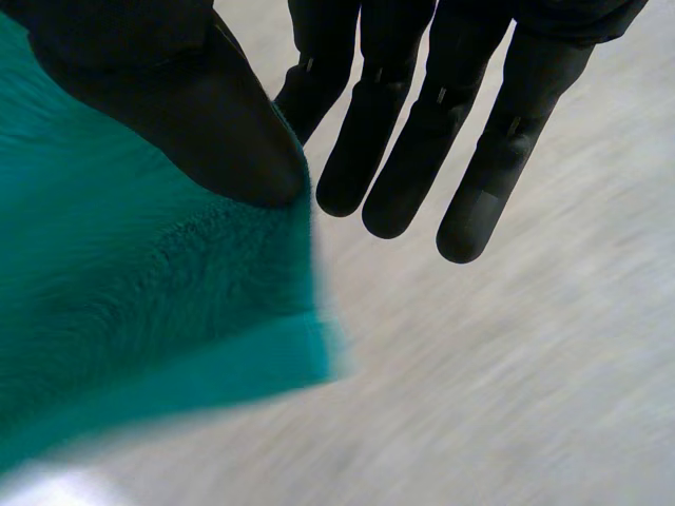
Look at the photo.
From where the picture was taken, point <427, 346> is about 23 in away.
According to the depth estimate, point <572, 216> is 24 in from the camera.
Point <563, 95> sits 23 in from the camera.
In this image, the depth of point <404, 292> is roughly 23 in.
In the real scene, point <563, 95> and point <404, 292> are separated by 14 in, point to point.
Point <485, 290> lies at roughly 24 in from the camera.
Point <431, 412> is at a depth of 24 in.
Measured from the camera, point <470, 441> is 24 in away.
